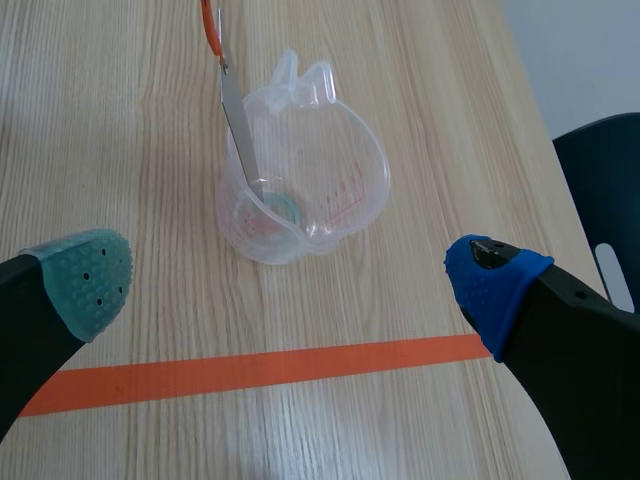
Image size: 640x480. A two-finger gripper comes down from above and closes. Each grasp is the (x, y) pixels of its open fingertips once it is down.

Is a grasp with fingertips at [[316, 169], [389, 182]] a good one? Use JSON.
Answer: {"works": true}

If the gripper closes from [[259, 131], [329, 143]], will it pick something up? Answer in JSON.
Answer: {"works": false, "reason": "too_narrow"}

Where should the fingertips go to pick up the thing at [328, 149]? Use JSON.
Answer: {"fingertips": [[191, 136], [274, 153]]}

